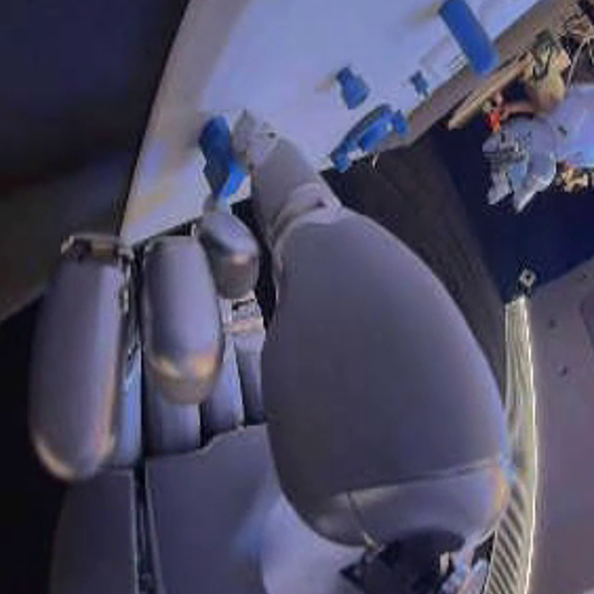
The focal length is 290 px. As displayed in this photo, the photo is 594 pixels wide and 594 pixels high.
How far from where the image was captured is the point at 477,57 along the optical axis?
10.6cm

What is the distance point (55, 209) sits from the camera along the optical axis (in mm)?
96

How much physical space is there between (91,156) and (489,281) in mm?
2693

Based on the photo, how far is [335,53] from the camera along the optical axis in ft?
0.34

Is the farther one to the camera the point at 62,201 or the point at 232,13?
the point at 62,201

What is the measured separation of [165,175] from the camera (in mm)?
130

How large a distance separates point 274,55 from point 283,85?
0.02m

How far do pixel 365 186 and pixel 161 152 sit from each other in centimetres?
111.0

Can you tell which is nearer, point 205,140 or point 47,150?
point 47,150

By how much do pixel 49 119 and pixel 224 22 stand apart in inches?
2.43

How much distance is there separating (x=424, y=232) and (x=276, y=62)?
149.2 cm

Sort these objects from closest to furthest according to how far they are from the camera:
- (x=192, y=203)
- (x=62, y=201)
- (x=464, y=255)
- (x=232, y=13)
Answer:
(x=232, y=13), (x=62, y=201), (x=192, y=203), (x=464, y=255)

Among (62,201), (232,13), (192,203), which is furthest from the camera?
(192,203)

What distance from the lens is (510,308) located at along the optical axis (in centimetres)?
235.7

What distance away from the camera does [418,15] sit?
0.10m

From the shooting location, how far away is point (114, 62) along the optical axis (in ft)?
0.21

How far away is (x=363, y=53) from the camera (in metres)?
0.12

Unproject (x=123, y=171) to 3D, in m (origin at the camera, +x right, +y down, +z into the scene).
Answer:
(-0.080, -0.045, 0.110)

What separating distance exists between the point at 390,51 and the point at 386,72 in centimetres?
3.4

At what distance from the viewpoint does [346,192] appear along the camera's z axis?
1.01 m

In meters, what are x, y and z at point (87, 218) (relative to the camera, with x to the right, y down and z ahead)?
(-0.108, -0.030, 0.118)

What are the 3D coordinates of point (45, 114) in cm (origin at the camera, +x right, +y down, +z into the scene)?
(-7.9, -4.3, 5.9)

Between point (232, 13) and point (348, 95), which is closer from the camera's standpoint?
point (232, 13)
